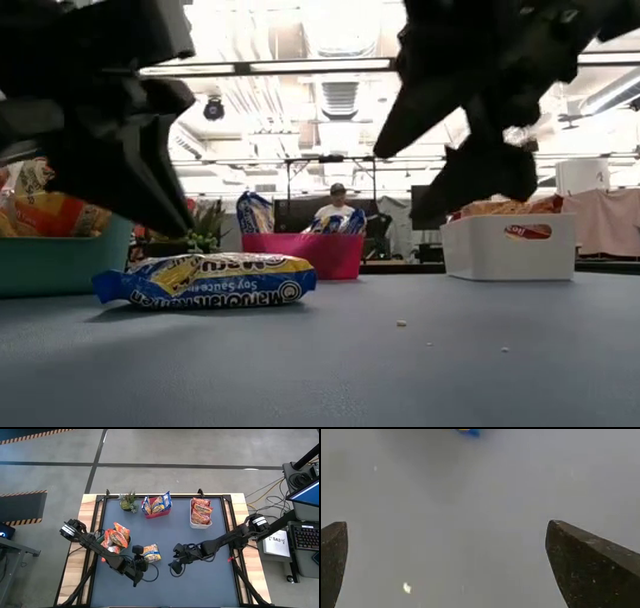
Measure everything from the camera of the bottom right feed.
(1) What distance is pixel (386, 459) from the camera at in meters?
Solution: about 0.210 m
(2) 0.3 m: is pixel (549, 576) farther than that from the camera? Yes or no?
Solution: no
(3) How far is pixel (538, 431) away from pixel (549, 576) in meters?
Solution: about 0.075 m
